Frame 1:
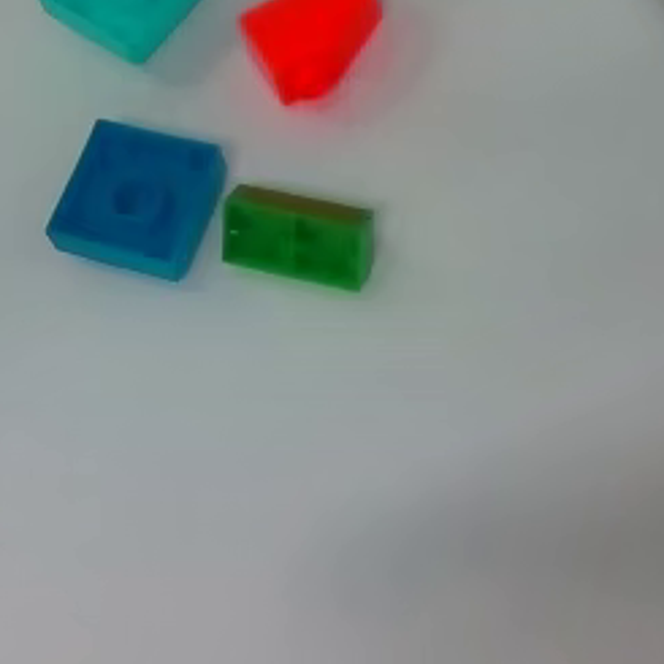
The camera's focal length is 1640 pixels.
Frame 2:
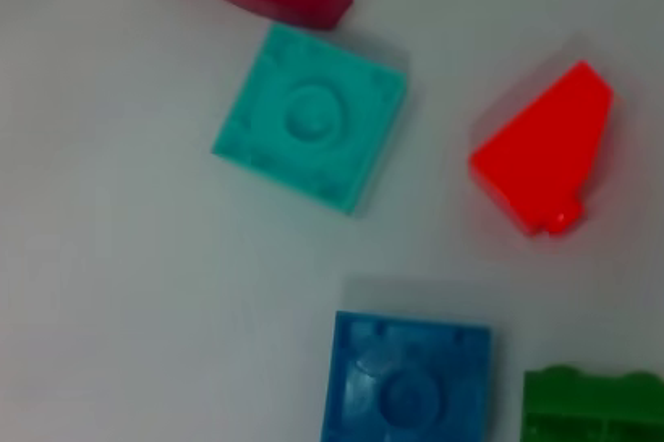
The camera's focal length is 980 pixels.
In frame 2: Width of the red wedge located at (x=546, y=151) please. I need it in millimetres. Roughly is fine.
20 mm

